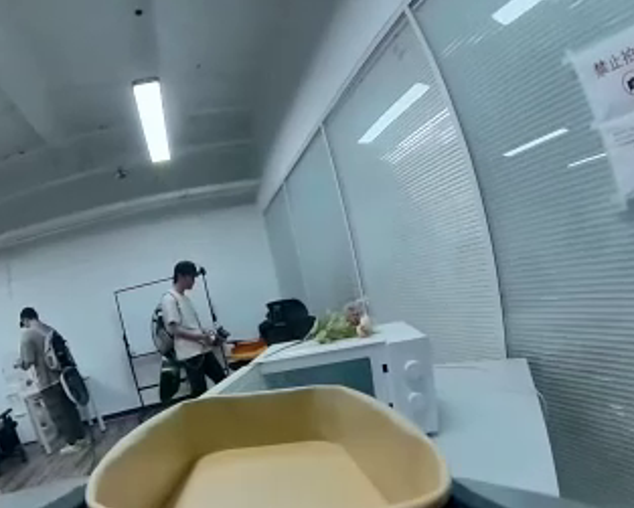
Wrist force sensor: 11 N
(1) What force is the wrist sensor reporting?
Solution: 11 N
(2) Which is closer to where the photo was taken from, the microwave at (355, 369) or point (402, 67)?
Solution: the microwave at (355, 369)
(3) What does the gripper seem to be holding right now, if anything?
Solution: It seems to be holding a pale yellow, open-topped container.
(4) What's the distance to point (422, 73) from the camera position?
Solution: 1.60 m
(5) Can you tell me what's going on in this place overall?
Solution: This is an indoor room with white walls, a grey ceiling and a row of glass panels along the right side. A white microwave with some greenery on top stands on a white surface, behind a yellow container in the foreground. Two people wearing backpacks are standing further back.
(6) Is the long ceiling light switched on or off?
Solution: The long ceiling light is switched on.
